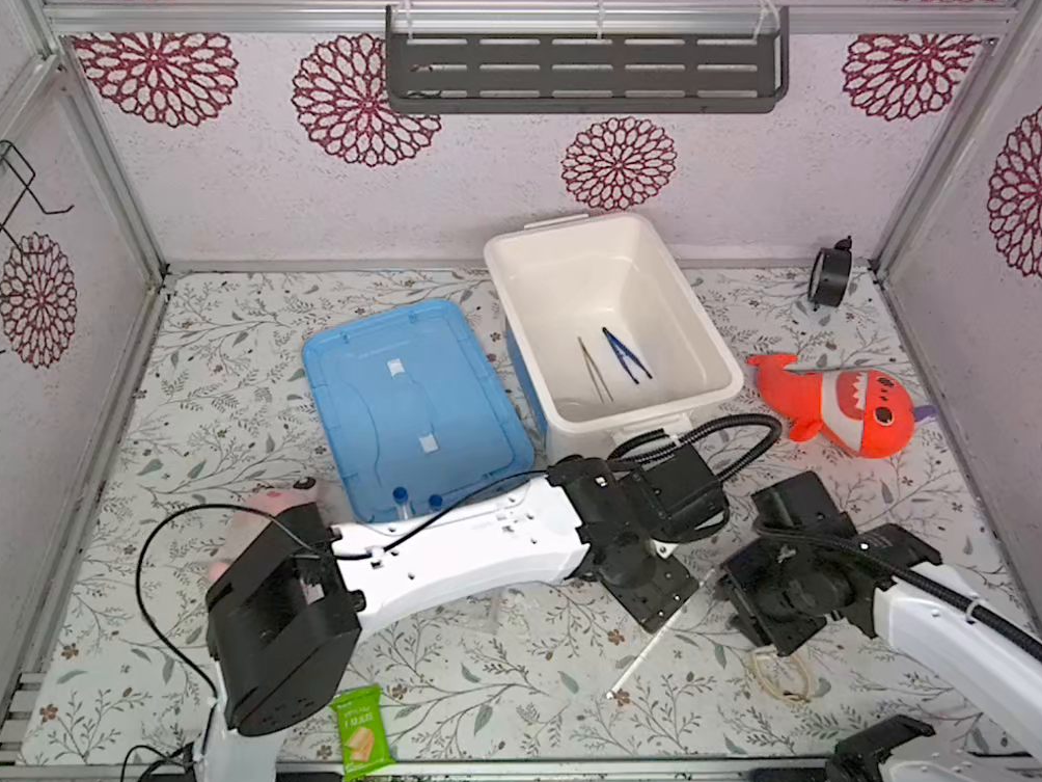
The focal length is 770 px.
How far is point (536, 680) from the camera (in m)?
0.838
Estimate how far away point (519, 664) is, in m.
0.848
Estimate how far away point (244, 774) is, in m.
0.603
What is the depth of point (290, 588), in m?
0.513
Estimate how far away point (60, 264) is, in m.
1.027
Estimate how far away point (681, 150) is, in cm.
113.1
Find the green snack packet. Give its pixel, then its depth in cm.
(365, 742), 79.1 cm
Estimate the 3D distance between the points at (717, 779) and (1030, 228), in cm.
76.1
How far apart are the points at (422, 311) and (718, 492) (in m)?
0.653
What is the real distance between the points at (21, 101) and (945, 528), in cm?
122.5
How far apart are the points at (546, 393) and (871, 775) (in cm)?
45.9
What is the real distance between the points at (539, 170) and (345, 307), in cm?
36.2
